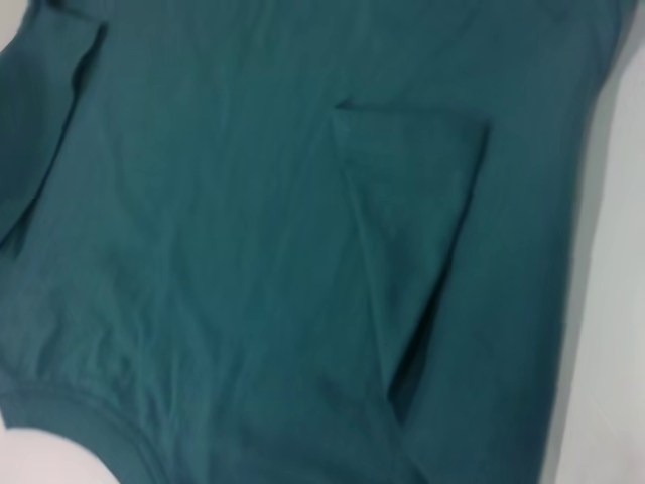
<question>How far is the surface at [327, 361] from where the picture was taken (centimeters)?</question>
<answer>Around 27.4 centimeters.</answer>
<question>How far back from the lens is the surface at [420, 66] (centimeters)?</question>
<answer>29.5 centimeters, roughly.</answer>
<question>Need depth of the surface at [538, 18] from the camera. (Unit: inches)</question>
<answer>Roughly 10.4 inches.</answer>
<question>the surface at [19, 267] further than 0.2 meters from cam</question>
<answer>Yep.</answer>
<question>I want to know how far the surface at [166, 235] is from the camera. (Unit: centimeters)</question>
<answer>It's 35.7 centimeters away.</answer>
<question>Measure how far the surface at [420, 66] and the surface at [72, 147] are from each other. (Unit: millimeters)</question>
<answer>Best guess: 270 millimeters.</answer>
